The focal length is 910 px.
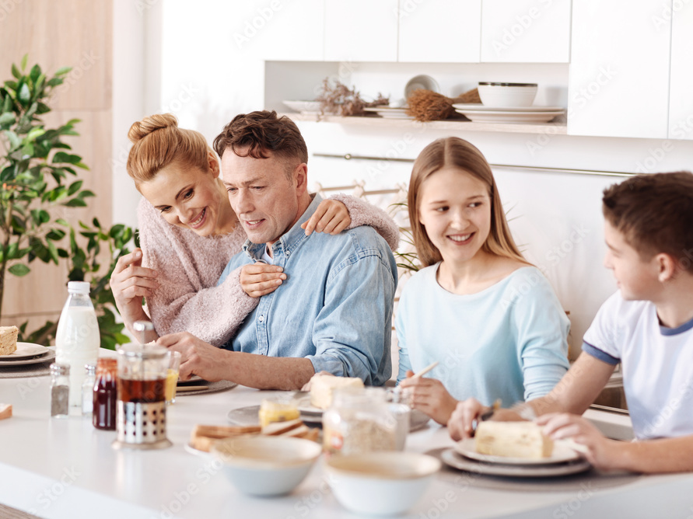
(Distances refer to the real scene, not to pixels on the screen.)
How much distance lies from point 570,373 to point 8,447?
96 centimetres

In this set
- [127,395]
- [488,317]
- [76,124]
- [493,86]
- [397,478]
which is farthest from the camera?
[76,124]

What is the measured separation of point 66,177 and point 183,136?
2.04 meters

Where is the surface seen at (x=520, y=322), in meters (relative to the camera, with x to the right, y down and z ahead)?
(0.34, 0.12, 1.76)

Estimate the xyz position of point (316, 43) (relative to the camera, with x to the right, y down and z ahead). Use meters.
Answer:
(-0.12, -0.88, 3.70)

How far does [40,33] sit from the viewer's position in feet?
13.8

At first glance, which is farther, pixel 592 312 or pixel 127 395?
pixel 592 312

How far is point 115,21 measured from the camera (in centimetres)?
446

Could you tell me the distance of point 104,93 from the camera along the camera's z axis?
445 centimetres

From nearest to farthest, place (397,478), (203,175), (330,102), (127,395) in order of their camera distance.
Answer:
(397,478)
(127,395)
(203,175)
(330,102)

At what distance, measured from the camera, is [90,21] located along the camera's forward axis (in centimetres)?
439

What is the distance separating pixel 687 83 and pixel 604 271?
0.71m

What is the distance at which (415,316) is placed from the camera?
1.95 meters

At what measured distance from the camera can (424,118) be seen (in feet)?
10.8

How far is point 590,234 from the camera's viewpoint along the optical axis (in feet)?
10.1

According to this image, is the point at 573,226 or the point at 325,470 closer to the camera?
the point at 325,470

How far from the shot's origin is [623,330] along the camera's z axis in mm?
1604

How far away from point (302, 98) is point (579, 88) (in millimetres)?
1501

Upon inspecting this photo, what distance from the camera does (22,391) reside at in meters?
1.79

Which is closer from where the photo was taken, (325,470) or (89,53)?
(325,470)

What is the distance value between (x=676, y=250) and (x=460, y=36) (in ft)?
6.40

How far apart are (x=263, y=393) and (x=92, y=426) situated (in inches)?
15.0

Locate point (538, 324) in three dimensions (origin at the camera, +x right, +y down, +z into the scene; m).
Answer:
(0.37, 0.12, 1.73)
